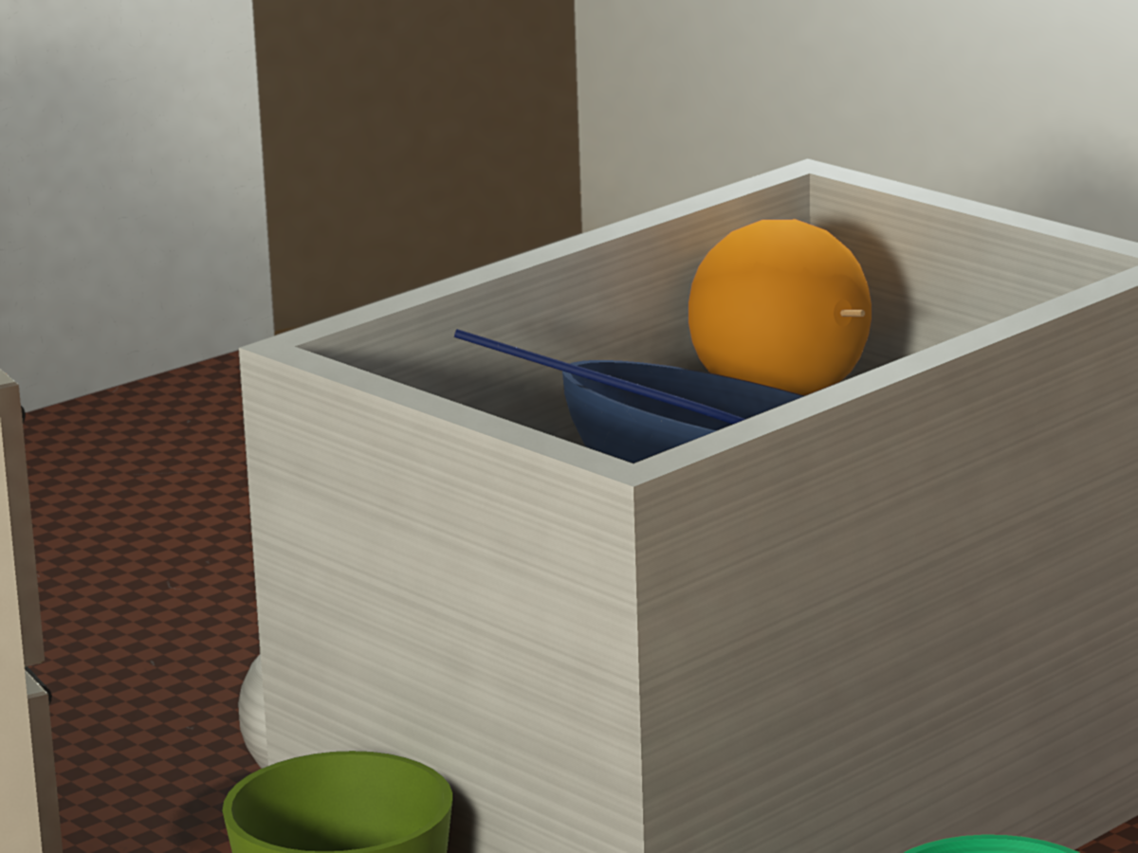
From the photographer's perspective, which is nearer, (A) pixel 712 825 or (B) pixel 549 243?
(A) pixel 712 825

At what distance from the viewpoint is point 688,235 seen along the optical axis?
4.709ft

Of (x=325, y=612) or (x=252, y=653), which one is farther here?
(x=252, y=653)

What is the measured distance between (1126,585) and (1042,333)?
0.126 meters

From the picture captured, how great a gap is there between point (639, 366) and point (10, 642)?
0.274 m

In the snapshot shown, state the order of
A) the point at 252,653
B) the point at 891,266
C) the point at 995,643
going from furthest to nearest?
the point at 252,653 → the point at 891,266 → the point at 995,643

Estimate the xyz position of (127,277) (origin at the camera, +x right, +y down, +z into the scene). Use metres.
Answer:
(-0.230, -0.078, 1.895)

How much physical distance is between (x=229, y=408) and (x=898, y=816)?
25.64 inches

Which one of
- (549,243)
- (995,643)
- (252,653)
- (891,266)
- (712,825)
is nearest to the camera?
(712,825)

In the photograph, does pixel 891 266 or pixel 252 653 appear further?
pixel 252 653

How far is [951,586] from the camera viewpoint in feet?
4.262

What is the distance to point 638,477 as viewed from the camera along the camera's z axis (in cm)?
117.5

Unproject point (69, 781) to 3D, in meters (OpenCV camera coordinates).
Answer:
(-0.202, 0.144, 1.477)

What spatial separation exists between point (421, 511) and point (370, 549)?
3.6 cm

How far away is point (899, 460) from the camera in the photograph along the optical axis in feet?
4.136

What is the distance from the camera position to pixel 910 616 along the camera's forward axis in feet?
4.221

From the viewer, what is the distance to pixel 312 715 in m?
1.334

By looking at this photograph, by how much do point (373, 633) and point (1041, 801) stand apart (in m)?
0.268

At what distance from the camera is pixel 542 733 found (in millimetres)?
1237

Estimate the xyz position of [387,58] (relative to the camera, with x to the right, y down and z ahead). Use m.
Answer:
(-0.195, -0.396, 3.916)

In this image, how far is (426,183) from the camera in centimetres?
398.3

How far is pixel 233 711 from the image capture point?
1534 millimetres

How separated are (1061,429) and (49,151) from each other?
0.698 metres
